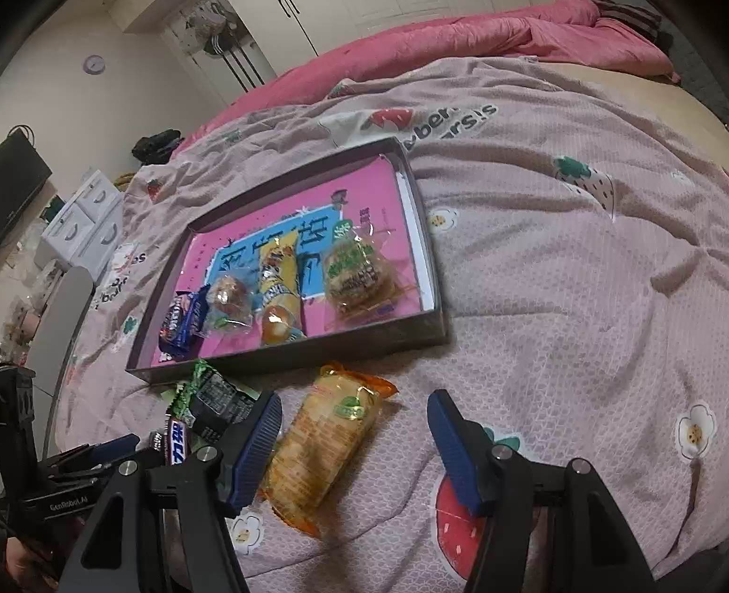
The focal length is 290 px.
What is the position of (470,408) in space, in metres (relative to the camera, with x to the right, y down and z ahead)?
(0.053, 0.054, 0.128)

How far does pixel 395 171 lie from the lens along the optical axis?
270mm

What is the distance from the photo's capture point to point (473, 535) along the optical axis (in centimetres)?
8.8

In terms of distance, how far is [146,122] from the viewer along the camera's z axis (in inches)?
62.72

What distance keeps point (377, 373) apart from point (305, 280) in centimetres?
10.4

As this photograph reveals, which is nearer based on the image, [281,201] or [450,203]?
[450,203]

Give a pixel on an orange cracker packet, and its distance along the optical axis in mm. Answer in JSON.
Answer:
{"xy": [326, 443], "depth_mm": 130}

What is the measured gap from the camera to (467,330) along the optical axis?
0.16 metres

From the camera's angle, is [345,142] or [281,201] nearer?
[281,201]

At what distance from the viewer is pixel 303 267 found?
0.791 feet

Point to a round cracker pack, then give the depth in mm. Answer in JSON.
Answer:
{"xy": [360, 278], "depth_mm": 172}

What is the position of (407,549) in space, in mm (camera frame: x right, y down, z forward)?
(21, 118, 96)

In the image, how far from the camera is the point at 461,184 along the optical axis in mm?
234

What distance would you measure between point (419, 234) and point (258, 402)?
164 mm

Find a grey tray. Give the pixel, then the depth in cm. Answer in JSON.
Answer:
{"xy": [289, 358], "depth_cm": 17.6}

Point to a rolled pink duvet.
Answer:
[501, 33]

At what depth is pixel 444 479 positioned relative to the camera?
114mm

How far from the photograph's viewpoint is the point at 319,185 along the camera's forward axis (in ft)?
1.03

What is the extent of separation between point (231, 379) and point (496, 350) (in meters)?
0.18

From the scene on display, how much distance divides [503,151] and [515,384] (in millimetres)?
211

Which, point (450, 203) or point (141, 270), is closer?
point (450, 203)
